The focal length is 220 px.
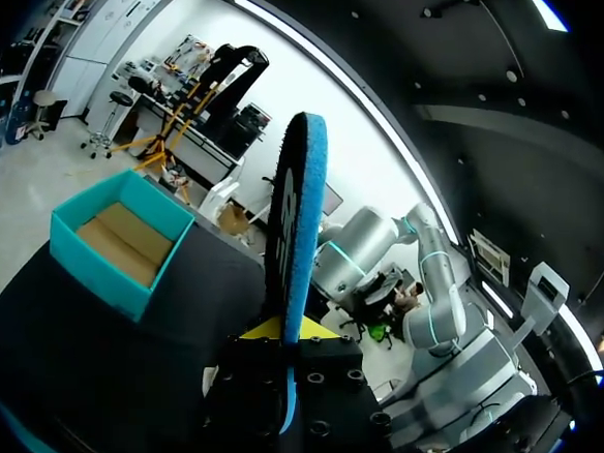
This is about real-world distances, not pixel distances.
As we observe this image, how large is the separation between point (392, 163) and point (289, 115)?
1823 millimetres

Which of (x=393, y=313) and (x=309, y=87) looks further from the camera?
(x=393, y=313)

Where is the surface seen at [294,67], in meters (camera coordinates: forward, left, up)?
(2.456, 0.080, 2.209)

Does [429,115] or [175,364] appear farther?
[429,115]

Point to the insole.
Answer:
(296,278)

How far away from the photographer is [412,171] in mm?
3405

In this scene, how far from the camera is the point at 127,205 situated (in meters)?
0.58

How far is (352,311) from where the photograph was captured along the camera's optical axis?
3.46 metres

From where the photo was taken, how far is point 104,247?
414mm

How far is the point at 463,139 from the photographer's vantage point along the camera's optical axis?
2461 millimetres

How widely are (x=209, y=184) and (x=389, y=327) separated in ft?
12.41

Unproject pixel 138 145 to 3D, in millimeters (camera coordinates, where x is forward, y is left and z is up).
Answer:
(2077, 2080, 1065)

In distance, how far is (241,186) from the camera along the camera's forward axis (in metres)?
3.06

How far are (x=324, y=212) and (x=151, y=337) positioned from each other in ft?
10.17

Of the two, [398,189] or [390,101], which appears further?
[398,189]

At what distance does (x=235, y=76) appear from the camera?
7.069 feet

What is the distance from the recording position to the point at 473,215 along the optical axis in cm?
345.5

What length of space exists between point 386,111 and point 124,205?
3.04 meters
